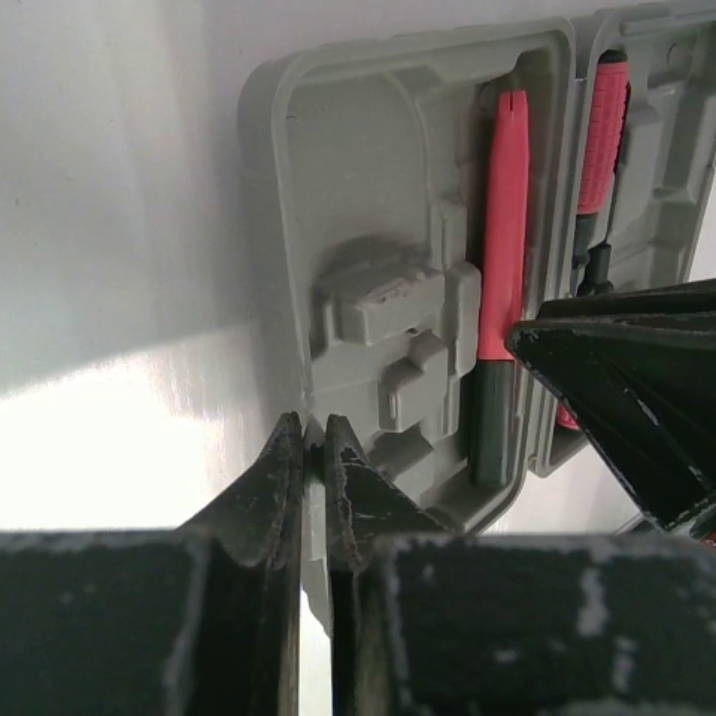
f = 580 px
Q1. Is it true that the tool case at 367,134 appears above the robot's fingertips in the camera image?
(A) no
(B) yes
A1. B

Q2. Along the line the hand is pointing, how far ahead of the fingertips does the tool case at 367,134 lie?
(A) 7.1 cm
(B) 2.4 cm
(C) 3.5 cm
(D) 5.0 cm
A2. A

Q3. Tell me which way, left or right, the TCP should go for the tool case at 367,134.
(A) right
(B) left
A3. A

